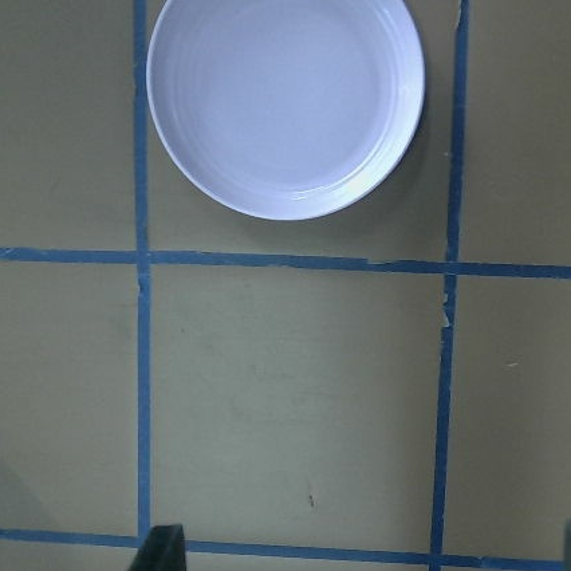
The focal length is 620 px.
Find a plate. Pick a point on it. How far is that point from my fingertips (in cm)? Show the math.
Where the fingertips would meet: at (370, 536), depth ≈ 16.0 cm
Plate: at (284, 93), depth ≈ 47.2 cm
Ahead = object depth - fingertip depth = 47.2 - 16.0 = 31.2 cm
Right of the fingertips ≈ -4.1 cm
Down from the fingertips ≈ -22.5 cm
Straight-line distance = √(ahead² + right² + down²) = √(31.2² + (-4.1)² + (-22.5)²) = 38.7 cm
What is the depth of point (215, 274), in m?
0.493
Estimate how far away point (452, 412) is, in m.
0.497
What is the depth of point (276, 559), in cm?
51.8
